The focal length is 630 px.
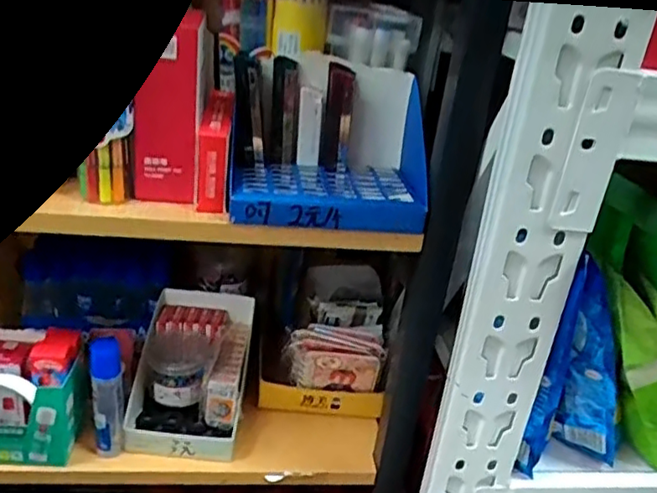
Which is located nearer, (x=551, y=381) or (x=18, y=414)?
(x=551, y=381)

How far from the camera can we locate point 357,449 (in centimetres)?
67.7

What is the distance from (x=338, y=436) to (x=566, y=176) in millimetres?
387

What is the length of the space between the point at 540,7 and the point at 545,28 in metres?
0.016

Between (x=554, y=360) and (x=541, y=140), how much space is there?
0.657ft

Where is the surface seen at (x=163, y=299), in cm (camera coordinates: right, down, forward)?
(-18.8, 6.1, 72.1)

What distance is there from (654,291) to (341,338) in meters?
0.308

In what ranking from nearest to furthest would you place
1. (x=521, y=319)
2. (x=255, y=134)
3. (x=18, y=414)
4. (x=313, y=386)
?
1. (x=521, y=319)
2. (x=255, y=134)
3. (x=18, y=414)
4. (x=313, y=386)

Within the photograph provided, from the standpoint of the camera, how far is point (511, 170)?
441mm

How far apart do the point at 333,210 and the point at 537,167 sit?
0.533ft

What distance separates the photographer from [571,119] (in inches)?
16.70

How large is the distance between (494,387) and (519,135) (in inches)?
8.38

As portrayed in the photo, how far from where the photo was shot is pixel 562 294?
19.26 inches

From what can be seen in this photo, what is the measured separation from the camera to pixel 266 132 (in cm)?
55.8

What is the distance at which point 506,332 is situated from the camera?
0.497 m

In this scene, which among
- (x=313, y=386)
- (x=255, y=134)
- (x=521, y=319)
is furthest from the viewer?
(x=313, y=386)

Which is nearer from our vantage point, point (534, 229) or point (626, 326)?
point (534, 229)

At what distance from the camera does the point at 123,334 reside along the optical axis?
66.3 cm

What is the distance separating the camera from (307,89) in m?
0.556

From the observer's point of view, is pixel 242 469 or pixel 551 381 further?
pixel 242 469

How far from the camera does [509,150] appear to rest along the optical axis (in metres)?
0.442

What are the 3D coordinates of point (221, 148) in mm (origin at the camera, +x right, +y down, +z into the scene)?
(-84, -77, 496)

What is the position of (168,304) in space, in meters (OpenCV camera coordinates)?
(-0.184, 0.067, 0.728)
